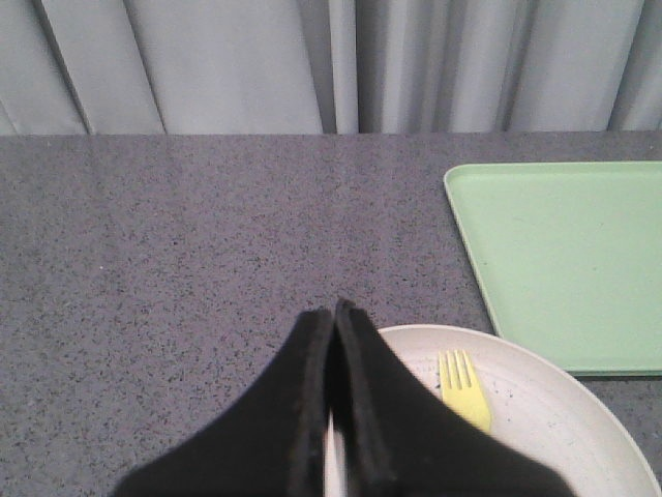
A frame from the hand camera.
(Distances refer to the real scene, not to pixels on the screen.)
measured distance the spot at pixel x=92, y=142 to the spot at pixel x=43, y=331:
31.3 cm.
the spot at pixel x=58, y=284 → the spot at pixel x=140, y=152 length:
22.4 cm.
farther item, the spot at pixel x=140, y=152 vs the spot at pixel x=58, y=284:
The spot at pixel x=140, y=152.
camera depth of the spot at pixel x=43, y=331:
37.0 cm.
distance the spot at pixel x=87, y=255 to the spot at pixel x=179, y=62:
25.5 cm.
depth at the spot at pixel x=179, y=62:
58.0 cm.
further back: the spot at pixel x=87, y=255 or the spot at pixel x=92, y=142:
The spot at pixel x=92, y=142.
